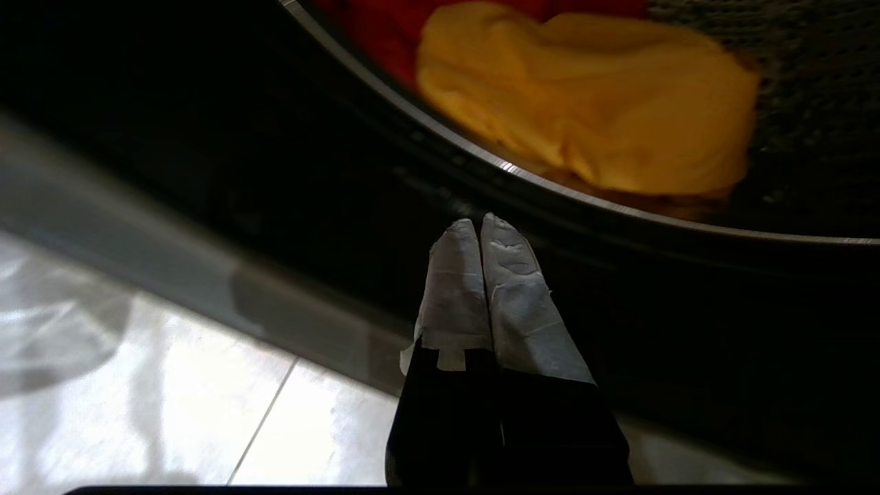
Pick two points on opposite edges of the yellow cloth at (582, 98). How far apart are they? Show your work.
Actual span: about 15.9 cm
Edge pixels: (417, 75), (753, 123)
Span in pixels = sqrt((753 - 417)^2 + (123 - 75)^2) = 339 px
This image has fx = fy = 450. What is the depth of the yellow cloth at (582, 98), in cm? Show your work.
Distance = focal length * actual span / span in pixels = 450 * 15.9 / 339 = 21.1 cm
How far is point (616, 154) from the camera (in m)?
0.22
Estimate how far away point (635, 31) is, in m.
0.20
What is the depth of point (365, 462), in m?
0.53
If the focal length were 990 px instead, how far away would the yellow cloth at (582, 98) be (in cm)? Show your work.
Distance = focal length * actual span / span in pixels = 990 * 15.9 / 339 = 46.4 cm
